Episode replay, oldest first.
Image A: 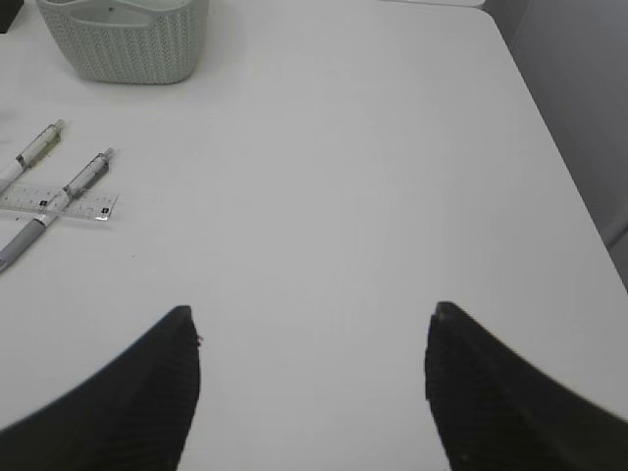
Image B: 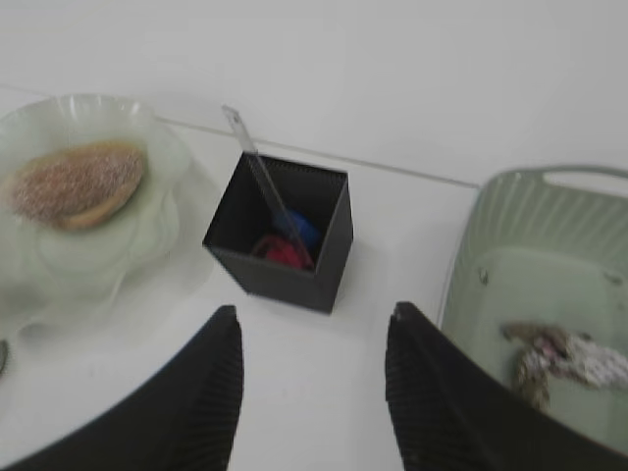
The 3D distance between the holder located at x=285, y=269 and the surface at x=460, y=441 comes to 22 centimetres.
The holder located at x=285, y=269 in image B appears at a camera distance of 28 centimetres.
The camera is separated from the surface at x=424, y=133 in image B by 43 centimetres.
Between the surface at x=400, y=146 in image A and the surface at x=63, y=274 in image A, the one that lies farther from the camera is the surface at x=400, y=146 in image A.
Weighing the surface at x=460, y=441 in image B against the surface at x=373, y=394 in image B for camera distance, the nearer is the surface at x=460, y=441 in image B.
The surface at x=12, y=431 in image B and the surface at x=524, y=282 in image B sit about 40 centimetres from each other.
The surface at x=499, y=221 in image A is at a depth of 44 centimetres.
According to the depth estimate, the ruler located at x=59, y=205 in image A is 40 centimetres from the camera.
